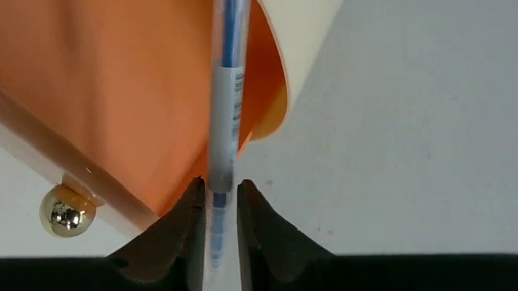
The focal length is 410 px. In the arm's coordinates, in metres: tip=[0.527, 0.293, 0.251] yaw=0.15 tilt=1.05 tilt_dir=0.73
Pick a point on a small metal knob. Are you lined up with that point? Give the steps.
Small metal knob: pixel (68, 213)
Where the gripper would land if lowered straight down: (78, 141)
Offset right in the image ≈ -0.027 m
Offset up in the image ≈ -0.018 m
Image right, in the arm's axes = (cos(yaw), sin(yaw)) = (cos(0.15), sin(0.15)) = (0.989, 0.149)
Image up, in the arm's axes = (-sin(yaw), cos(yaw)) = (-0.149, 0.989)
Move = offset right * image right + offset up * image up = -0.027 * (0.989, 0.149) + (-0.018) * (-0.149, 0.989) = (-0.024, -0.022) m
Goal = tip + move = (0.527, 0.293) + (-0.024, -0.022) = (0.503, 0.271) m
Length of the move = sqrt((-0.024)^2 + (-0.022)^2) = 0.033 m
Lined up (within 0.02 m)? 0.033 >= 0.02, so no
